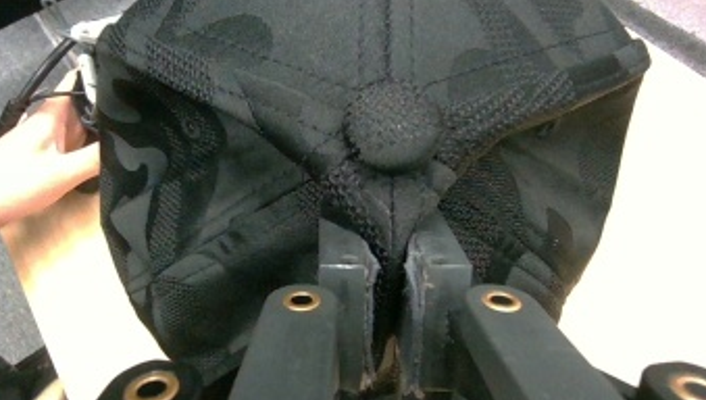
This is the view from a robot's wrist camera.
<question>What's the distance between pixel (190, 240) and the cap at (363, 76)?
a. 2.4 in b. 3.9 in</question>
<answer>a</answer>
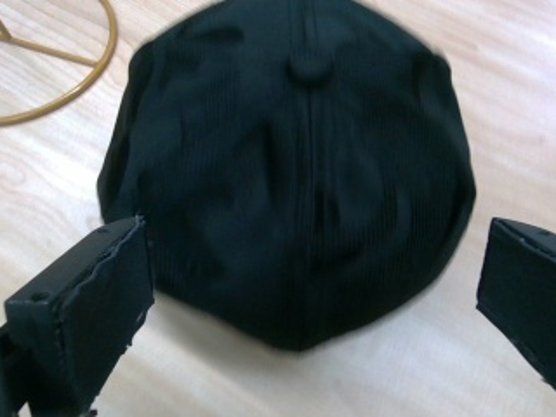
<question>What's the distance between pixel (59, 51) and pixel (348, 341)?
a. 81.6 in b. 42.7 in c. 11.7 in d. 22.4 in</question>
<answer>c</answer>
